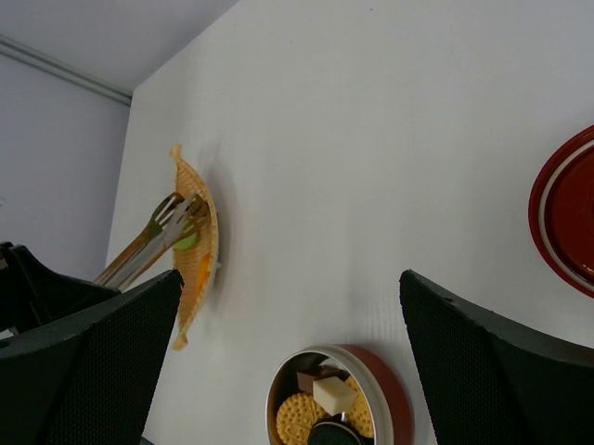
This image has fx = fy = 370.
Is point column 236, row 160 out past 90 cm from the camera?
No
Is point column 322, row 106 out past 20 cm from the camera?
Yes
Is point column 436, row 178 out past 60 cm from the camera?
No
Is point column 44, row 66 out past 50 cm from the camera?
Yes
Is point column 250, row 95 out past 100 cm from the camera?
No
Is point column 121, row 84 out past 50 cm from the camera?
Yes
